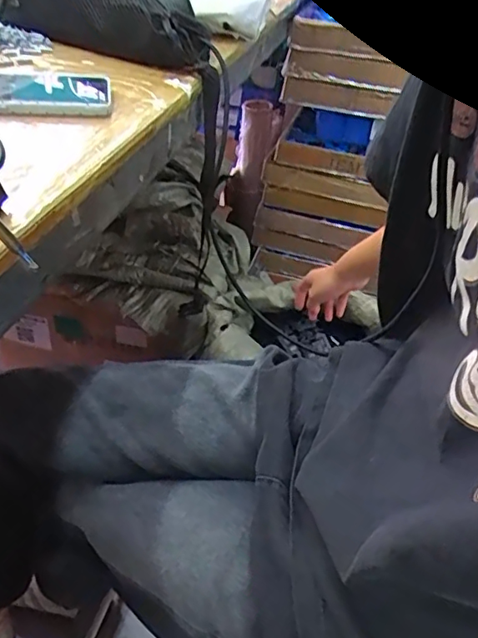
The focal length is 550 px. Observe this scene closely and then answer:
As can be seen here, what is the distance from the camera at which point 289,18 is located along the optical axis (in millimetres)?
1036

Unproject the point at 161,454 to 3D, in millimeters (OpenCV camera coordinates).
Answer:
(-72, 126, 506)

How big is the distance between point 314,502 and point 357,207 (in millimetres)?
929

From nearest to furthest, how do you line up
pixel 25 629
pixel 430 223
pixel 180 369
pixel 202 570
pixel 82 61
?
pixel 430 223 < pixel 202 570 < pixel 180 369 < pixel 82 61 < pixel 25 629

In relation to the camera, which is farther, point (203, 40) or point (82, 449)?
point (203, 40)

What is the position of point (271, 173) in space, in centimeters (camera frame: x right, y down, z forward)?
(7.0, -31.5, 121.7)

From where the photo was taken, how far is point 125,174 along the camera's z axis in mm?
506

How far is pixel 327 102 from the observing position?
1.087m

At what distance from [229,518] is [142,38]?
1.673ft

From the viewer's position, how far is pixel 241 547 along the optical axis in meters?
0.435

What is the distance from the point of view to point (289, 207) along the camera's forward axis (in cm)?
125.7

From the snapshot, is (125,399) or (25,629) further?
(25,629)

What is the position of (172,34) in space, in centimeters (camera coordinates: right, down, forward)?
(-7.3, -30.9, 61.4)

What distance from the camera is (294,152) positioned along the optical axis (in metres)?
1.193

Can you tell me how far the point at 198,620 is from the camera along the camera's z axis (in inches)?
17.57

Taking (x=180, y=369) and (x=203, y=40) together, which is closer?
(x=180, y=369)

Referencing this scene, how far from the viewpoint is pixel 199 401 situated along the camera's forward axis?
20.69 inches

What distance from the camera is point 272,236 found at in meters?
1.300

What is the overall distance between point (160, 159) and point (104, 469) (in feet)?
1.030

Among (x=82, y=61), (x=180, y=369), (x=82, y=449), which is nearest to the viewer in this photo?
(x=82, y=449)

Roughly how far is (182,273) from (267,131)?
0.834m

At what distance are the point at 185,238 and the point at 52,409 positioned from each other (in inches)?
20.03

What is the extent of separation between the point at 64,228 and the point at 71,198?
0.023 m
